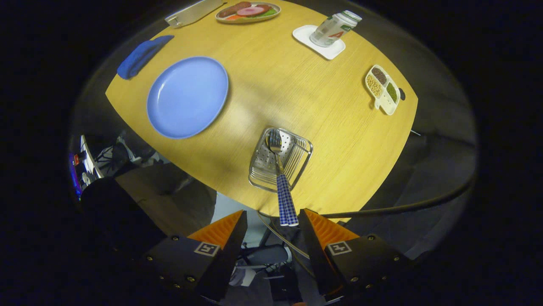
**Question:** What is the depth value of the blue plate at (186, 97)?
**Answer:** About 231 millimeters

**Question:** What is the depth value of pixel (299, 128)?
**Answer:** About 286 millimeters

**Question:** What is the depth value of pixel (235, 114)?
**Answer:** About 262 millimeters

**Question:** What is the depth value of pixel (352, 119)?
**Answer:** About 291 millimeters

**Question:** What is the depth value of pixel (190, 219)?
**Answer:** About 304 millimeters

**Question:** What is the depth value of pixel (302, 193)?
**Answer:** About 334 millimeters

